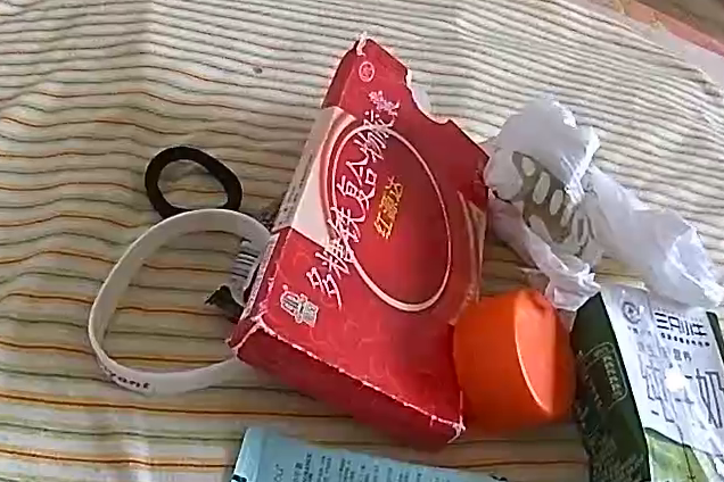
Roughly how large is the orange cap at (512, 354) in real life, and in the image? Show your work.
True size ≈ 4.3 cm
Endpoints: (503, 293), (523, 427)
Size in pixels = √((523 - 503)² + (427 - 293)²) = 135 px
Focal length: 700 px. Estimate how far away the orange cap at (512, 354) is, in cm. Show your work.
Distance from the camera = focal length · true size / size in pixels = 700 · 4.3 / 135 = 22.3 cm
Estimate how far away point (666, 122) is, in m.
0.392
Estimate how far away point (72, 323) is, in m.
0.215
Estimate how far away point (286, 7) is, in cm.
34.2
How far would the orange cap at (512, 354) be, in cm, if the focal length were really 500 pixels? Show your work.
Distance from the camera = focal length · true size / size in pixels = 500 · 4.3 / 135 = 15.9 cm
